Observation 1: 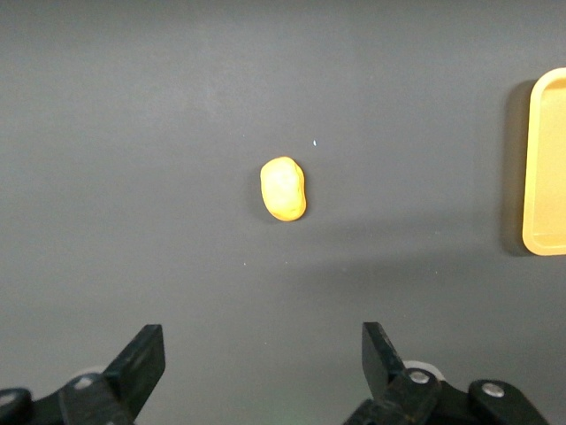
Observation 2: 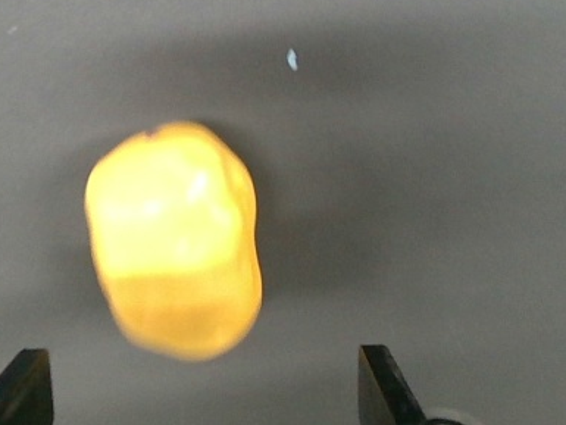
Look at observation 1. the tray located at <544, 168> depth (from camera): 50.0 cm
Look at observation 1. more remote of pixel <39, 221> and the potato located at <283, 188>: Pixel <39, 221>
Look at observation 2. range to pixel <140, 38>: 21.0 cm
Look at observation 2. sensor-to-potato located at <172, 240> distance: 19.0 cm
